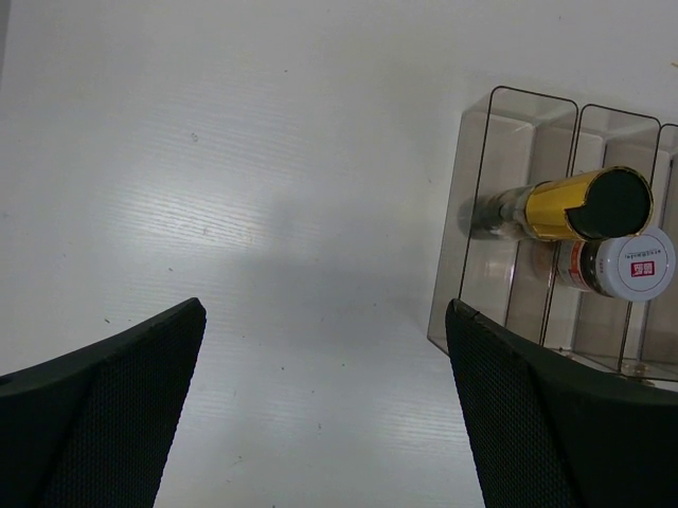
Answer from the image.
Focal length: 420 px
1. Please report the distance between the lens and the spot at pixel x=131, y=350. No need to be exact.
0.10 meters
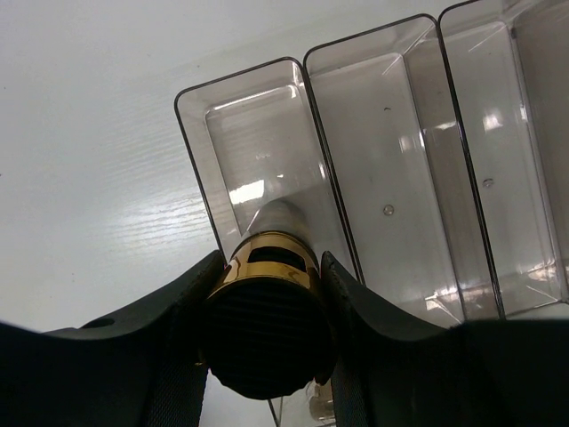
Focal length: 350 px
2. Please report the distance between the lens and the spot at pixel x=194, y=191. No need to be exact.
0.27 meters
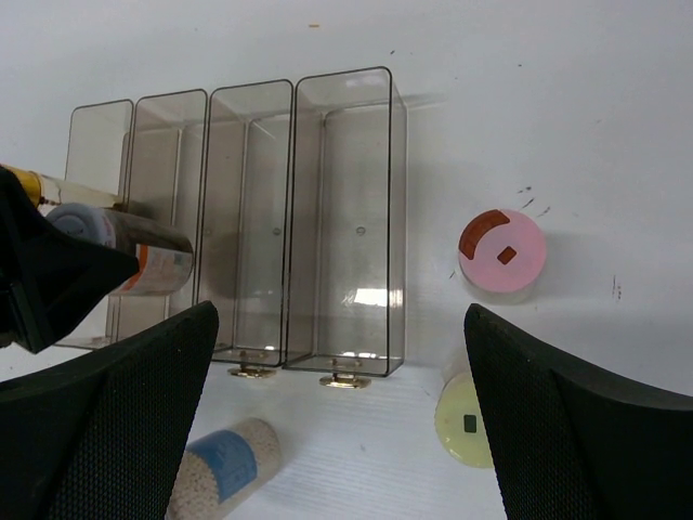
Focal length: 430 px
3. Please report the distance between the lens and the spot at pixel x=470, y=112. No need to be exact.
0.35 meters
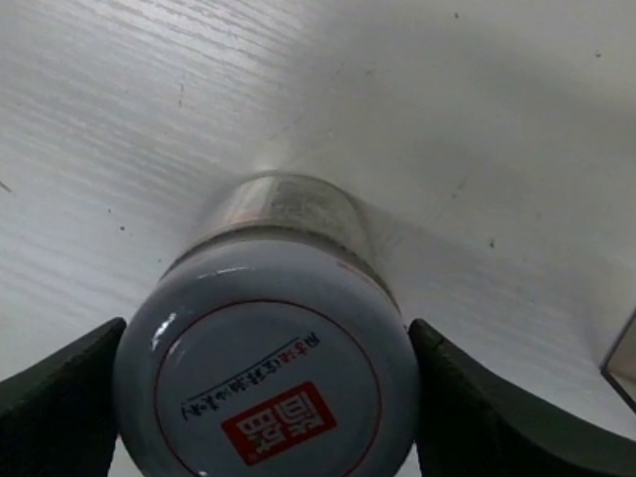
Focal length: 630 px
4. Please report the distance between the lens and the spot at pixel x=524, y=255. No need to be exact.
0.21 meters
